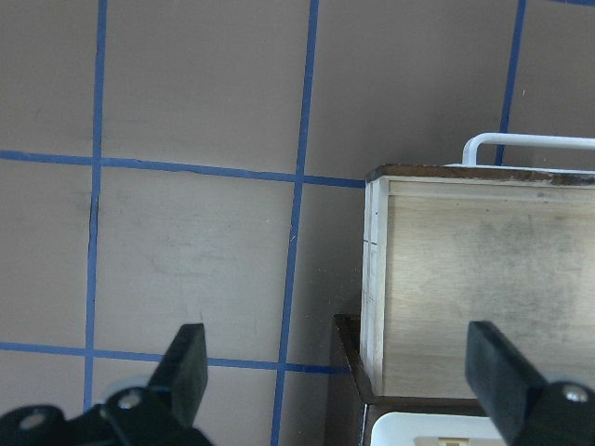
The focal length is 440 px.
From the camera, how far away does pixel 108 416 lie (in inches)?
3.66

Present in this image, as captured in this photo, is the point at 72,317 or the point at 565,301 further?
the point at 72,317

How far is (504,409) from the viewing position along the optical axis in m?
0.115

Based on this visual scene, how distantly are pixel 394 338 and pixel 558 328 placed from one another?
161 millimetres

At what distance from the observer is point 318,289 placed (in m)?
0.536

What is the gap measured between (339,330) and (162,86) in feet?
1.137

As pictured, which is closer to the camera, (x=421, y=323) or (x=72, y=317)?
(x=421, y=323)

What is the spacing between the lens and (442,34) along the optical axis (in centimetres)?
50.8

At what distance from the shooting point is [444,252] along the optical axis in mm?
417

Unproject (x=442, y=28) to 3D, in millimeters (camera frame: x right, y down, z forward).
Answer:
(160, -226, 507)

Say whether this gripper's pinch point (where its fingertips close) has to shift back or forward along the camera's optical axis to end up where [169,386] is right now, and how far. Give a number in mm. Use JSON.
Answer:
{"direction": "back", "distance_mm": 50}

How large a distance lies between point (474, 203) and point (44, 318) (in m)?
0.512

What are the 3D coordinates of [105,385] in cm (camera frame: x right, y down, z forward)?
(-24.8, 20.4, 54.1)

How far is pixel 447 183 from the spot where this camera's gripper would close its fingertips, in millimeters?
252

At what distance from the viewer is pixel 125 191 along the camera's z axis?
0.515 m

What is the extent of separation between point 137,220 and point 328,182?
23.3cm

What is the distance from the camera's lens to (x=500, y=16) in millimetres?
508

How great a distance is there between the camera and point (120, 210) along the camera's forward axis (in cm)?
51.7

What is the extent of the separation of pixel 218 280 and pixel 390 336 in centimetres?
22.3

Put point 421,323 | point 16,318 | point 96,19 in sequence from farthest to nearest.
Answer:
point 16,318 > point 96,19 > point 421,323

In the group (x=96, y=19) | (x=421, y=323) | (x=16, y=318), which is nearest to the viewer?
(x=421, y=323)

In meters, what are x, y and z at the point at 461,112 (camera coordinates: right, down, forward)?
(0.187, -0.130, 0.519)

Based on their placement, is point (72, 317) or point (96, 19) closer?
point (96, 19)

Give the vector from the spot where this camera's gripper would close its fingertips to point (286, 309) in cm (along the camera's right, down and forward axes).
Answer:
(-3.4, 7.1, 37.9)

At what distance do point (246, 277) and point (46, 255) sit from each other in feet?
0.792

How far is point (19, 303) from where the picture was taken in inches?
20.68

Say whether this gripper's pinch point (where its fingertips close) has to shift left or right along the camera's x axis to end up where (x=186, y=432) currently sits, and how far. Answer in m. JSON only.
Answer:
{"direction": "left", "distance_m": 0.033}
